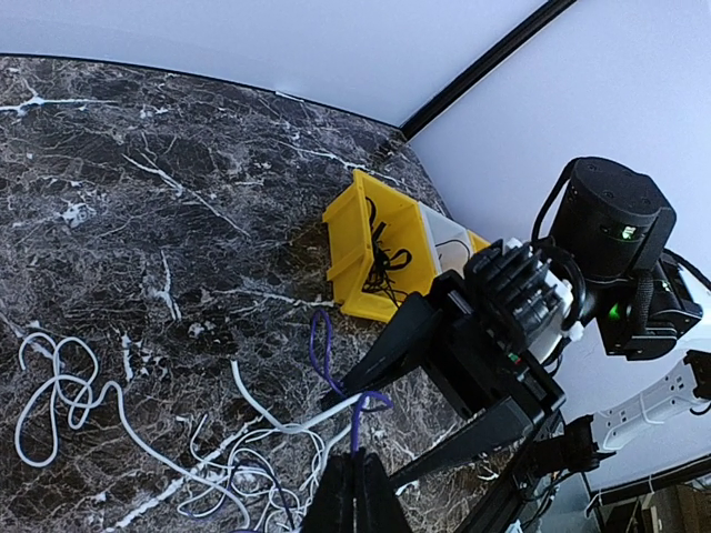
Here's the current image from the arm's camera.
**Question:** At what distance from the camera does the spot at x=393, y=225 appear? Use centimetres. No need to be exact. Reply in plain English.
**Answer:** Its depth is about 54 cm.

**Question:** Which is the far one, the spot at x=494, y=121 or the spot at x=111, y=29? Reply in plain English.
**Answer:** I'd go with the spot at x=494, y=121.

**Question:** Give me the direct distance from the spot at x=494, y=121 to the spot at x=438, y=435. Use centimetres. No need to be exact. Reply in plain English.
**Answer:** It comes to 67 cm.

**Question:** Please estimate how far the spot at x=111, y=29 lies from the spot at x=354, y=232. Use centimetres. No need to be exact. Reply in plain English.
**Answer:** Just about 43 cm.

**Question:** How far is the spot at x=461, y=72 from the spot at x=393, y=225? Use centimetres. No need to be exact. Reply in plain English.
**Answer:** About 51 cm, straight-line.

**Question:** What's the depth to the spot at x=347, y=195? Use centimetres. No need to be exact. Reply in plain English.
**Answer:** The depth is 47 cm.

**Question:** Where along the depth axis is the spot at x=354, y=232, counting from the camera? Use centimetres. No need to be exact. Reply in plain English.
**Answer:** Depth: 45 cm.

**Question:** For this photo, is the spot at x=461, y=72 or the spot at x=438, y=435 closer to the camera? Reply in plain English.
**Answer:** The nearer one is the spot at x=438, y=435.

